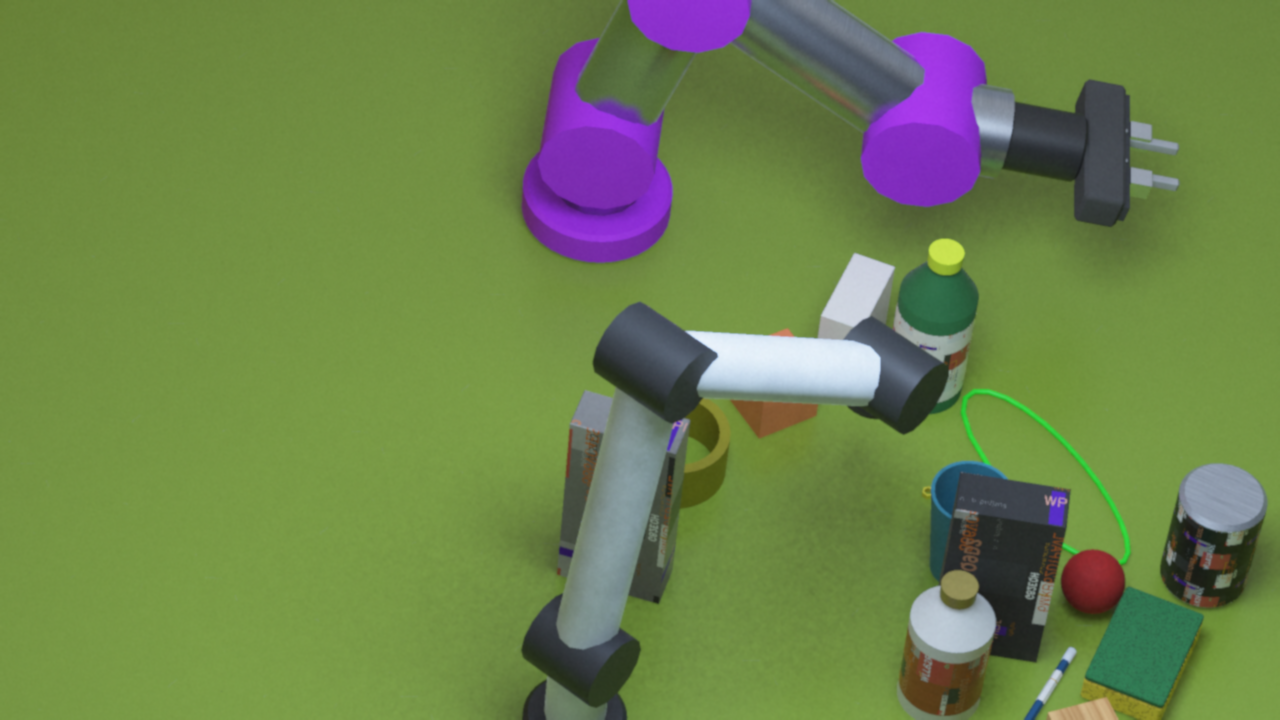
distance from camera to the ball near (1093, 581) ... 3.6 meters
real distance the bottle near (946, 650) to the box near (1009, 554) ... 0.1 meters
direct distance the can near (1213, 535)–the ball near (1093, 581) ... 0.1 meters
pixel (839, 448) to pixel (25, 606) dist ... 0.7 meters
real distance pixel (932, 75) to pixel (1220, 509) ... 0.5 meters
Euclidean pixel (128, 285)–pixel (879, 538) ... 0.7 meters
